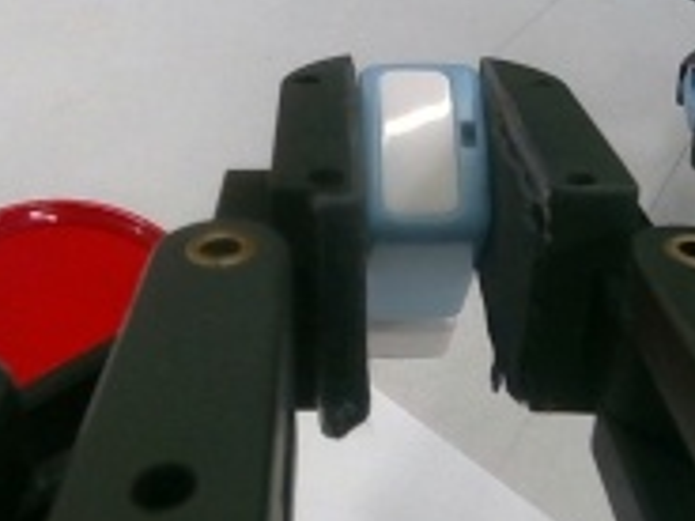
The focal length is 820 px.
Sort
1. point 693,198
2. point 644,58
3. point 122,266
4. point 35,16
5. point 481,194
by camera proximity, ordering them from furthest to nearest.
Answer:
1. point 644,58
2. point 693,198
3. point 35,16
4. point 122,266
5. point 481,194

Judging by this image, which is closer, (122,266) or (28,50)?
(122,266)

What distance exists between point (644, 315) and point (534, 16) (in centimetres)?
35.9

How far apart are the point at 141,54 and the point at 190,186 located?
0.071 metres

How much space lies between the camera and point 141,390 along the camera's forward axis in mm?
62

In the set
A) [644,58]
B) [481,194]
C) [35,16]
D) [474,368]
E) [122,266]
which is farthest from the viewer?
[644,58]

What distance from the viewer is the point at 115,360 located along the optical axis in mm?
65

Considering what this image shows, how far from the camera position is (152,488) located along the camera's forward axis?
5.6 cm

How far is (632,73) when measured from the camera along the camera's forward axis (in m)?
0.393

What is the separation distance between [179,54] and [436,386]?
16.2cm

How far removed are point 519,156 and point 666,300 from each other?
1.05 inches

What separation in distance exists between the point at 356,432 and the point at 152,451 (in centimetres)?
16.9

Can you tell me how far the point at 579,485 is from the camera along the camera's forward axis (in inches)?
9.07

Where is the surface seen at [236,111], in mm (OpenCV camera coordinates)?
(-40, -54, 295)

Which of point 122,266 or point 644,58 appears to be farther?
point 644,58

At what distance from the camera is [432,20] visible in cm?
37.8

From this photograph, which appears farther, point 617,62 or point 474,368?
point 617,62

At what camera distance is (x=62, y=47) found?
0.960 feet

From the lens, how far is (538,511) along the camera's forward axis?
0.221 meters

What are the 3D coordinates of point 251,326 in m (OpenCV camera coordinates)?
(-0.008, 0.005, 0.069)

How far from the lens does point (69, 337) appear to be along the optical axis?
0.661ft

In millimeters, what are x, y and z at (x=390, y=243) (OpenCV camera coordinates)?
(5, -2, 102)

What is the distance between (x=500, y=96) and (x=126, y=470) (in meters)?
0.068
